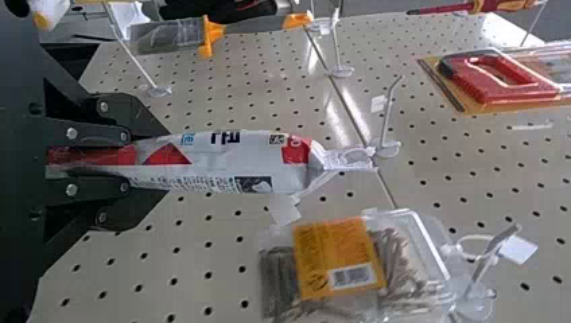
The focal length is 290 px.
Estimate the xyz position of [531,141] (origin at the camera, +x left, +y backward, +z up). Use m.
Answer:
(-0.287, -0.345, 0.022)

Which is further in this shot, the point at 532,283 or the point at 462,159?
the point at 462,159

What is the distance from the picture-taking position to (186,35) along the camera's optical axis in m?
0.367

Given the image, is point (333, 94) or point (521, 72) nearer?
point (521, 72)

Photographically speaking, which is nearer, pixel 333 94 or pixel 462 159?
pixel 462 159

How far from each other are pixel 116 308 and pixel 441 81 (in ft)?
1.246

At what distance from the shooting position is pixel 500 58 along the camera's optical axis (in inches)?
12.70

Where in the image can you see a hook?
(387, 124)

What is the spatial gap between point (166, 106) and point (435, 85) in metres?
0.350

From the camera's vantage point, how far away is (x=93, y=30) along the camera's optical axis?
1433 millimetres

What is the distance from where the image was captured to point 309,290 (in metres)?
0.151

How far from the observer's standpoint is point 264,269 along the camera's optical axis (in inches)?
6.53

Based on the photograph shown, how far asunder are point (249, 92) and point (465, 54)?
0.281m

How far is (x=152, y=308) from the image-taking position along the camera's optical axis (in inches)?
9.18

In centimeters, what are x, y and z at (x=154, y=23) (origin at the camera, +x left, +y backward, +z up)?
(17.3, -36.9, 17.4)

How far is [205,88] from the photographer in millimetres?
446

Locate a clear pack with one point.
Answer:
(337, 259)

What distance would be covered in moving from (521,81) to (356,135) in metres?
0.180

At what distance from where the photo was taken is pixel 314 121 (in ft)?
1.261

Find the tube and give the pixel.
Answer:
(229, 162)
